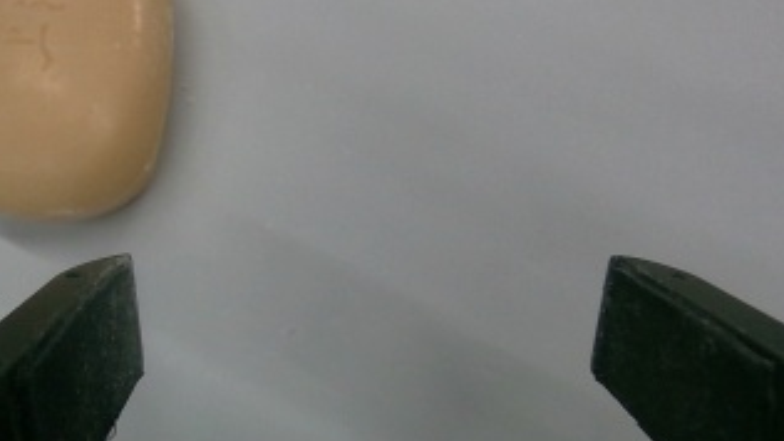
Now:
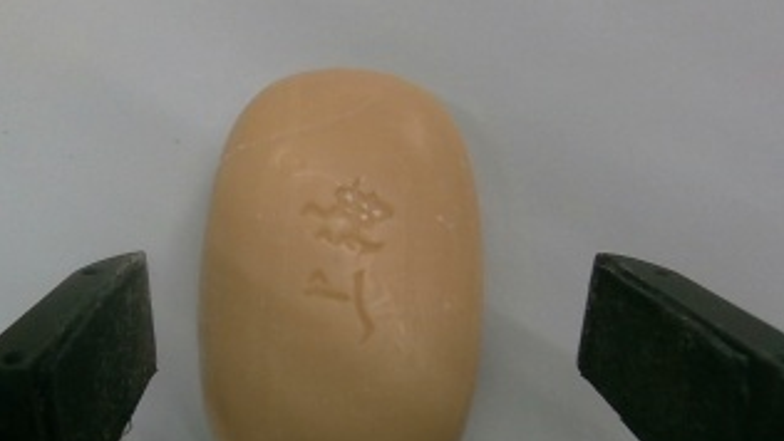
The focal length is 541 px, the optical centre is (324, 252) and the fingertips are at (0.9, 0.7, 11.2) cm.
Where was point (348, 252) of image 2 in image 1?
[37, 13]
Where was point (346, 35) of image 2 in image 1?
out of view
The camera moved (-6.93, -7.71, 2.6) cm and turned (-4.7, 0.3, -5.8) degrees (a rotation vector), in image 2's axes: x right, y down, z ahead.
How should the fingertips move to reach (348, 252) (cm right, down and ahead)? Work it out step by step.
Match in image 1: (37, 13)
Lens distortion: small
Without the rotation = (37, 13) rotated by (4.7, -0.3, 5.8) degrees = (50, -73)
Parallax in y = -73 - 252 = -325 px
Pixels from centre = -73 - 252 = -325 px
Depth = (focal length * move down - pixels from centre * move ahead) / parallax = (541 * (-7.71) - (-325) * 2.6) / (-325) = (-4171.11 - (-845)) / (-325) = -3326.11 / (-325) = 10.2 cm
Right of the camera = (x - centre x) * depth / focal length = (348 - 324) * 10.2 / 541 = 0.5 cm
Down from the camera = (y - centre y) * depth / focal length = (252 - 252) * 10.2 / 541 = 0.0 cm
Offset = (right, down, depth) - fingertips = (0.5, 0.0, 10.2) - (0.9, 0.7, 11.2) = (-0.4, -0.7, -1.0) cm
Between the fingers? yes
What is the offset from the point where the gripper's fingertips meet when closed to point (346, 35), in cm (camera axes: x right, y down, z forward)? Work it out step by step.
Match in image 1: out of view, so can't triangulate
Depth: about 13.8 cm
Right of the camera = (x - centre x) * depth / focal length = (346 - 324) * 13.8 / 541 = 0.6 cm
Down from the camera = (y - centre y) * depth / focal length = (35 - 252) * 13.8 / 541 = -5.5 cm
Offset = (right, down, depth) - fingertips = (0.6, -5.5, 13.8) - (0.9, 0.7, 11.2) = (-0.3, -6.2, 2.6) cm
Between the fingers? no
